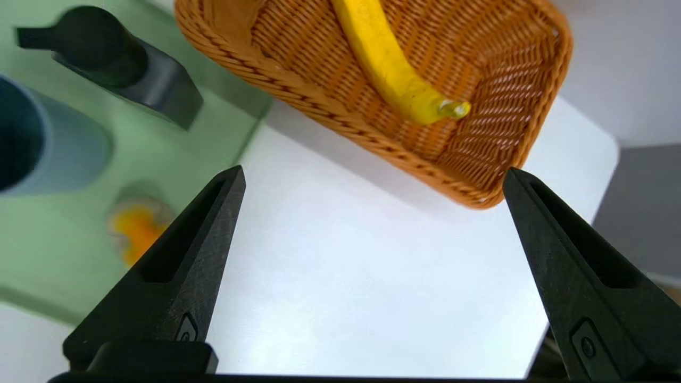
Input: What's the distance to pixel (597, 262) from the camera position?
Output: 8.2 cm
Input: In this picture, how far from the camera is pixel (119, 249)?
Output: 29.3 cm
Input: how far past pixel (242, 54) is pixel (544, 25), depth-wise
Output: 7.0 cm
Input: Which object, pixel (413, 205) or pixel (383, 153), has more distance to the camera?
Output: pixel (413, 205)
Input: distance camera pixel (654, 187)
Output: 54.5 cm
